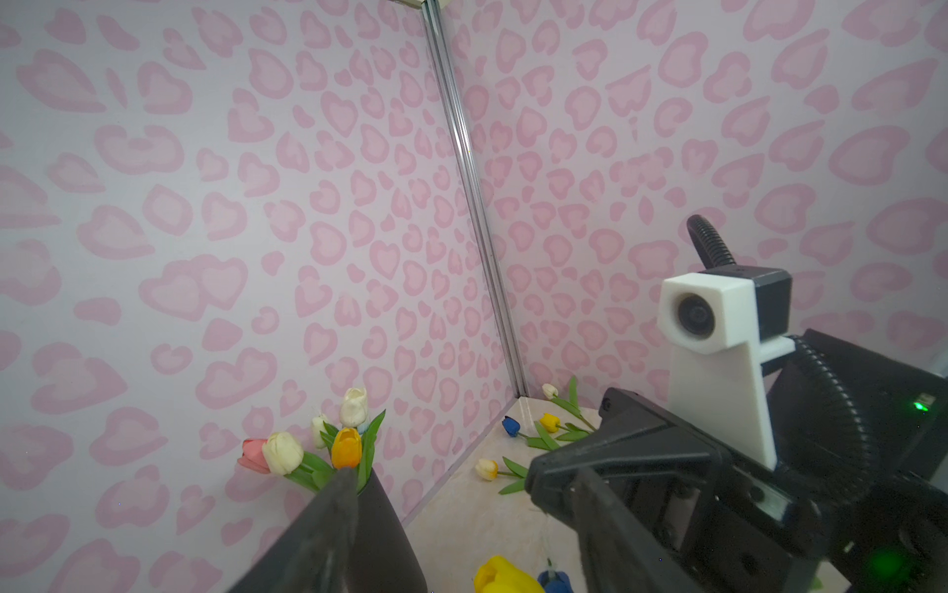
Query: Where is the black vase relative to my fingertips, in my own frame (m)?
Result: left 0.10, down 0.40 and forward 0.17
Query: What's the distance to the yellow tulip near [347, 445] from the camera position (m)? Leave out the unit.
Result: 0.35
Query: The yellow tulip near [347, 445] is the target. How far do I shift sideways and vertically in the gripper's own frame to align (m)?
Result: left 0.12 and down 0.20
